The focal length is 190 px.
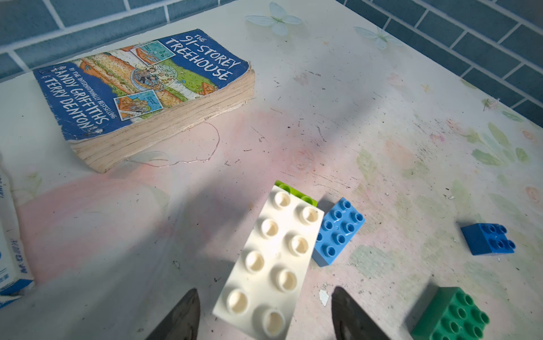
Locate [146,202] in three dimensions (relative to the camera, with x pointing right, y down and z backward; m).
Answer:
(-0.115, 0.019, -0.185)

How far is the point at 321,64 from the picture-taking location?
335 mm

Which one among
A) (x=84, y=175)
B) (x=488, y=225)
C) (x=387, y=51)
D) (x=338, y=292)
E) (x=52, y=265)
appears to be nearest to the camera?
(x=338, y=292)

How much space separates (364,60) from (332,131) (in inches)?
8.22

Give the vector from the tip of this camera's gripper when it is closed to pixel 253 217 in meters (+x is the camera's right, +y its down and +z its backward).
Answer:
(-0.012, -0.016, -0.101)

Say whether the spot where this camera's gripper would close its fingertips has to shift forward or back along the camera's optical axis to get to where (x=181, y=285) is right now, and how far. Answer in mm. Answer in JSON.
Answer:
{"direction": "forward", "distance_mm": 66}

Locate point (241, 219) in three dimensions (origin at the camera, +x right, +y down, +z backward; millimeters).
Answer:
(-24, 36, -193)

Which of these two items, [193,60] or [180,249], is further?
[193,60]

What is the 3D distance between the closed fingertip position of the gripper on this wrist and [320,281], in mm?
107

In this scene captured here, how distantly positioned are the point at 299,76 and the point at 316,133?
0.364 ft

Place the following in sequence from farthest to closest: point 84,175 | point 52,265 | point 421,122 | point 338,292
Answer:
point 421,122 → point 84,175 → point 52,265 → point 338,292

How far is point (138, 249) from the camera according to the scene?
6.57 inches

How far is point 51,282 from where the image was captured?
14.8 cm

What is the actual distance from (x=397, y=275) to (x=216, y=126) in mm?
254

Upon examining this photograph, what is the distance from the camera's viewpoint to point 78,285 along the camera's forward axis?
0.149m

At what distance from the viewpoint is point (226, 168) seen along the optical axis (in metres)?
0.215

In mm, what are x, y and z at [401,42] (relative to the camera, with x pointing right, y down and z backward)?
(313, -299, -437)

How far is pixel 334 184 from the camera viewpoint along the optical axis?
231mm

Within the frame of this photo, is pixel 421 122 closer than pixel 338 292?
No

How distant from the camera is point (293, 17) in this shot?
390mm

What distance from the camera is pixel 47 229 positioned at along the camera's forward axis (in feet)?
0.531

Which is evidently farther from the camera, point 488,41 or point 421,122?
point 488,41

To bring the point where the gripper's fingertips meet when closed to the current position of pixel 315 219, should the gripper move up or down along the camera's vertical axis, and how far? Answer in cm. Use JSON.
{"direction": "up", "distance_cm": 3.2}

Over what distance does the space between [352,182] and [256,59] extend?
23.4 centimetres

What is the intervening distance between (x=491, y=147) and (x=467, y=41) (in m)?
0.268

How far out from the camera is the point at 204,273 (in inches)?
6.61

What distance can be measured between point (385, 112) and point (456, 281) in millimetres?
232
